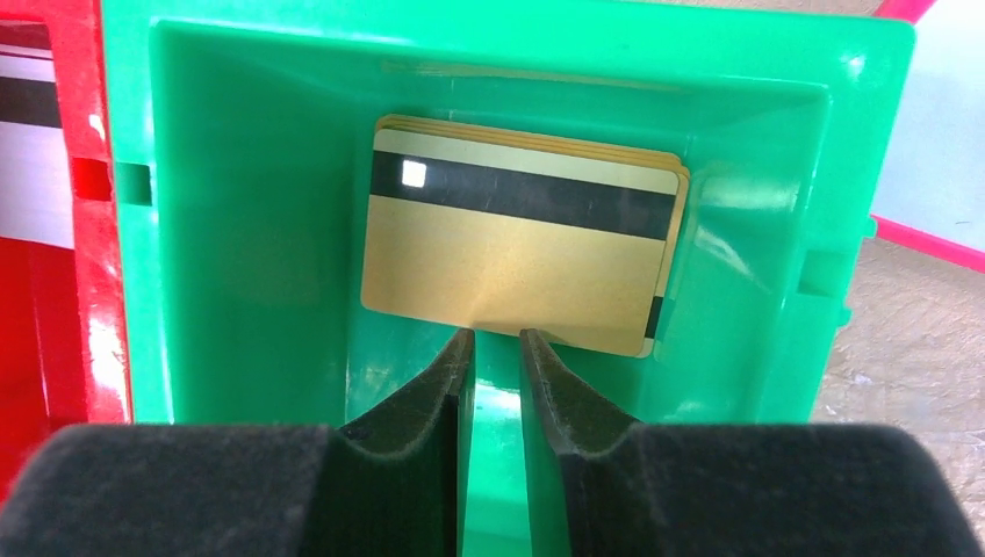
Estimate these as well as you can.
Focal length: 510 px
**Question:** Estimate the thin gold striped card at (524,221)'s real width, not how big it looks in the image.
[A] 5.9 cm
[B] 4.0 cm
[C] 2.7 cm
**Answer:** [A]

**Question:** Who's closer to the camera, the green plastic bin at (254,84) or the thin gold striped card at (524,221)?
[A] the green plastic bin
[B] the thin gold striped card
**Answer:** [A]

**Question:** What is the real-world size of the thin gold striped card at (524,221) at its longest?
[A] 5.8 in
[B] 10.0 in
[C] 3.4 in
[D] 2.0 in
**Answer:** [C]

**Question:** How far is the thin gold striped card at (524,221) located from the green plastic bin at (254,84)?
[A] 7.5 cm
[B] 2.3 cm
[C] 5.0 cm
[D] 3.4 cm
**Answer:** [A]

